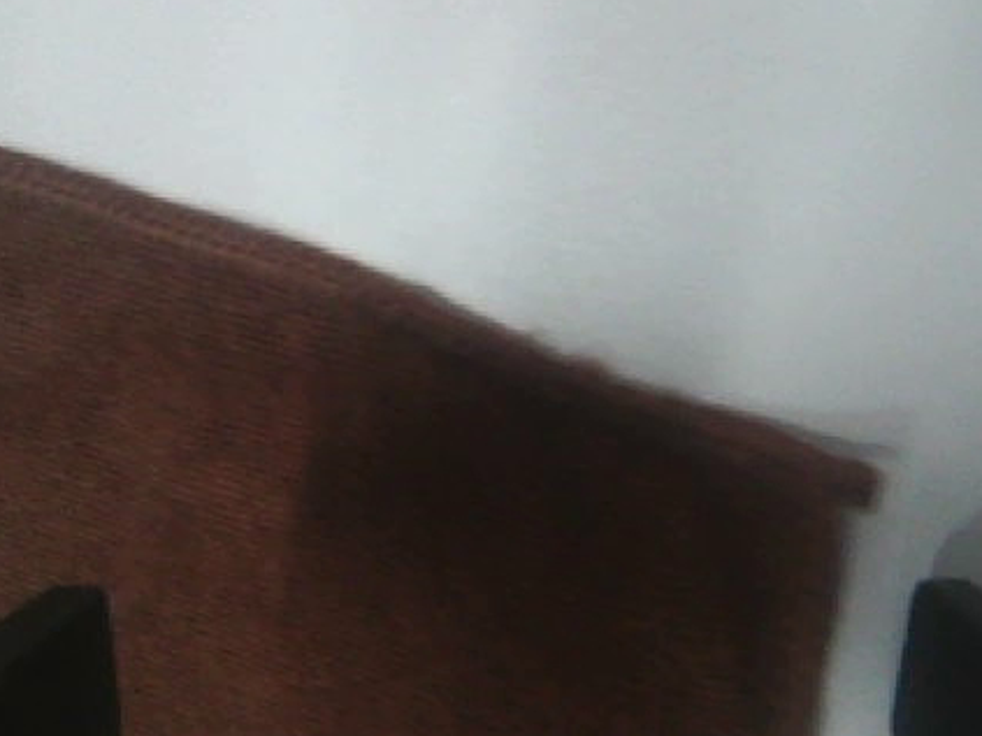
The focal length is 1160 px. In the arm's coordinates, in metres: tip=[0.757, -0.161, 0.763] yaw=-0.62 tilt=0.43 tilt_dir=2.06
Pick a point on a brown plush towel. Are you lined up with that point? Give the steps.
Brown plush towel: pixel (472, 607)
Spot straight below the gripper: (535, 639)
Error right in the image: about -0.008 m
Error up in the image: about 0.003 m
Image right, in the arm's axes = (cos(yaw), sin(yaw)) = (cos(-0.62), sin(-0.62)) = (0.814, -0.581)
Image up, in the arm's axes = (-sin(yaw), cos(yaw)) = (0.581, 0.814)
Move = error right * image right + error up * image up = -0.008 * (0.814, -0.581) + 0.003 * (0.581, 0.814) = (-0.005, 0.007) m
Target = tip + move = (0.757, -0.161) + (-0.005, 0.007) = (0.752, -0.154) m
Distance to move = sqrt((-0.005)^2 + 0.007^2) = 0.009 m
Lined up (within 0.02 m)? 0.009 < 0.02, so yes
